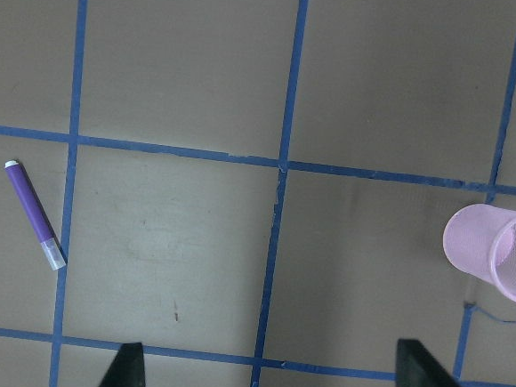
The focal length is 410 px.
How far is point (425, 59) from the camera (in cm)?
46.0
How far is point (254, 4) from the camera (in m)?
0.454
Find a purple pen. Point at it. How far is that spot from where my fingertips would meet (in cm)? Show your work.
Where the fingertips would meet: at (267, 349), depth ~ 16.0 cm
Purple pen: at (14, 169), depth ~ 46.4 cm
Forward = object depth - fingertip depth = 46.4 - 16.0 = 30.4 cm
Right of the fingertips ~ -26.1 cm
Down from the fingertips ~ -9.4 cm
Straight-line distance = sqrt(forward**2 + right**2 + down**2) = sqrt(30.4**2 + (-26.1)**2 + (-9.4)**2) = 41.2 cm
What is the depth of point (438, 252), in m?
0.482
